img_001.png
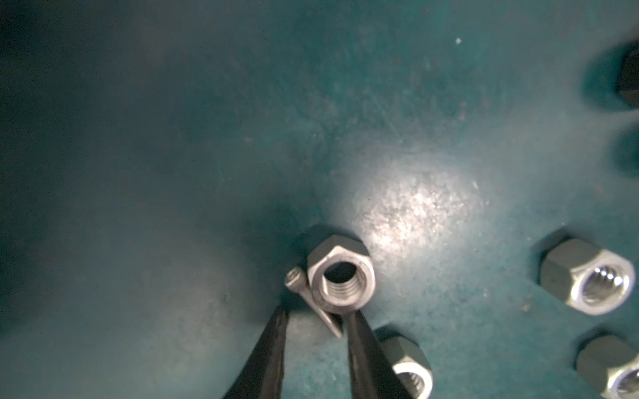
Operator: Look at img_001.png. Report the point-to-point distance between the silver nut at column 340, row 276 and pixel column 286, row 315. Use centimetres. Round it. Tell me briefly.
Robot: Roughly 3 cm in a straight line.
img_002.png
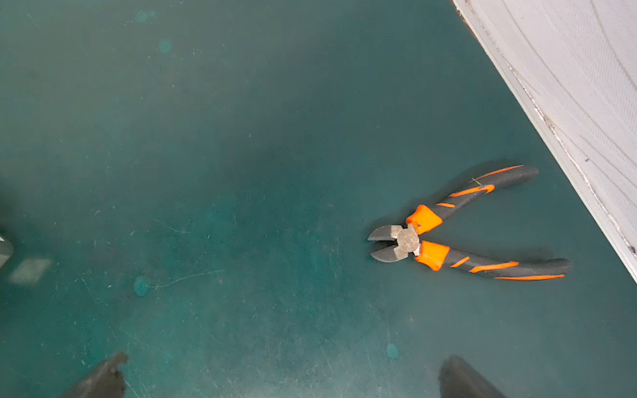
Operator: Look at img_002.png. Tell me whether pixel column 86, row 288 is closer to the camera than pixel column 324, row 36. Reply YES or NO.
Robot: YES
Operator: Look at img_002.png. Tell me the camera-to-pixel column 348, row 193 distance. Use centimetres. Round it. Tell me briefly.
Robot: About 30 cm from the camera.
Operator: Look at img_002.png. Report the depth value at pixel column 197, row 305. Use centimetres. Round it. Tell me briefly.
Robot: 26 cm.
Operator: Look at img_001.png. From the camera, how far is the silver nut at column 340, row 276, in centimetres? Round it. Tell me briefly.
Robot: 9 cm.
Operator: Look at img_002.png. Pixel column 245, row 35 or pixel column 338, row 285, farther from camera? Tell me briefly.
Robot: Pixel column 245, row 35, I'd say.
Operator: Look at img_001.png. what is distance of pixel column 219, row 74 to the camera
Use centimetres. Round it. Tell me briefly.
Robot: Depth: 7 cm.
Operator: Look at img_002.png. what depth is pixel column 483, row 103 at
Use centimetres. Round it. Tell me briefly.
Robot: I'd say 34 cm.
